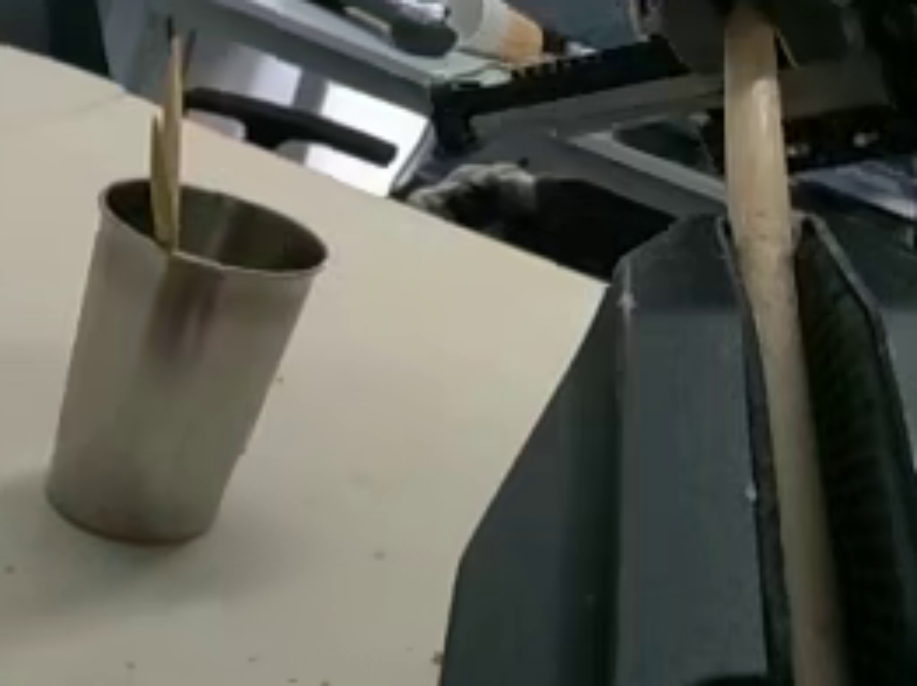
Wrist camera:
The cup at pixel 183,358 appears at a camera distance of 36.7 centimeters.
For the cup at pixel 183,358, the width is 5.4 centimeters.
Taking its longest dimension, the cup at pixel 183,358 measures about 10.2 centimeters.
